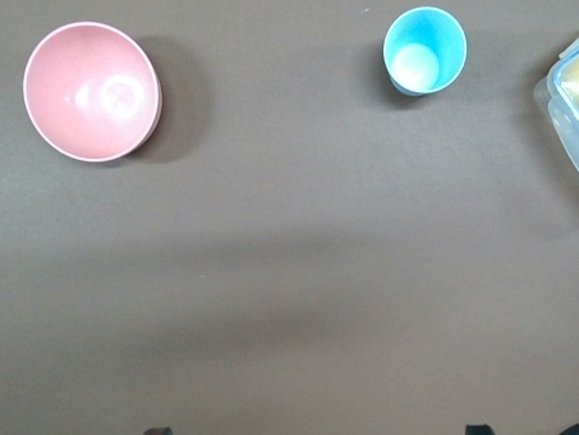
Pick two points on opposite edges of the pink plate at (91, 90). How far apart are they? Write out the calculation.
Actual size ≈ 13.8 cm
Edge pixels: (45, 138), (137, 46)
Apparent size = √((137 − 45)² + (138 − 46)²) = 130 px
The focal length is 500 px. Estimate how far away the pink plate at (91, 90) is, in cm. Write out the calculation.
Distance = focal length × actual size ÷ apparent size = 500 × 13.8 ÷ 130 = 53.1 cm
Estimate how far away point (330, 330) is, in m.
0.58
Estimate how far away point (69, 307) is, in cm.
58.4
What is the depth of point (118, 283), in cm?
57.8
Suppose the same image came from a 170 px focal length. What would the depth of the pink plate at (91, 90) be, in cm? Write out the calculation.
Distance = focal length × actual size ÷ apparent size = 170 × 13.8 ÷ 130 = 18.0 cm
